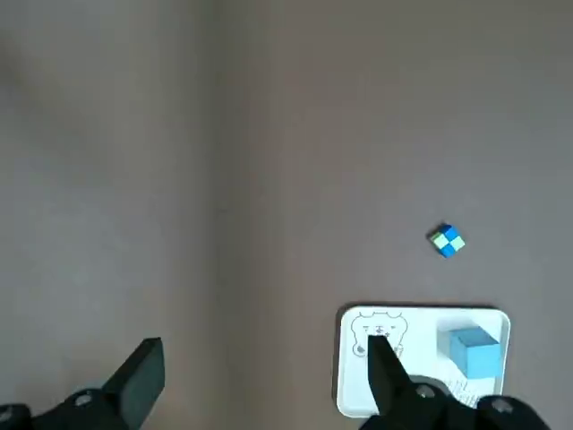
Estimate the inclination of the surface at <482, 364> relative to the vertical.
89°.
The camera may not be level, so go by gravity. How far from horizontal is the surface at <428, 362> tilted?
1°.
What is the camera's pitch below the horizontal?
82°.
